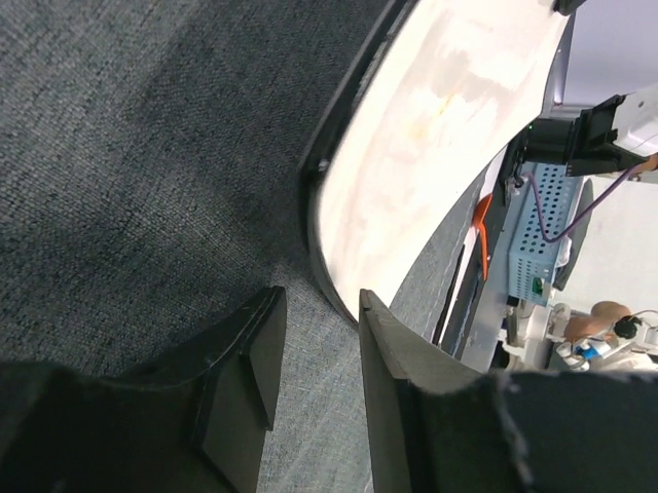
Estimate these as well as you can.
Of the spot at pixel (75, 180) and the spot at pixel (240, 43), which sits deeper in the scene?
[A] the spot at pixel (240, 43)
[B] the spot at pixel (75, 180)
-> [A]
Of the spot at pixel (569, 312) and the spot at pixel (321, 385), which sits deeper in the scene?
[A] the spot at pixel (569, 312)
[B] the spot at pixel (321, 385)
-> [A]
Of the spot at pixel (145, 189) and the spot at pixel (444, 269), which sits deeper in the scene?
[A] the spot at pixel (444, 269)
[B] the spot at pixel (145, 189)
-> [A]
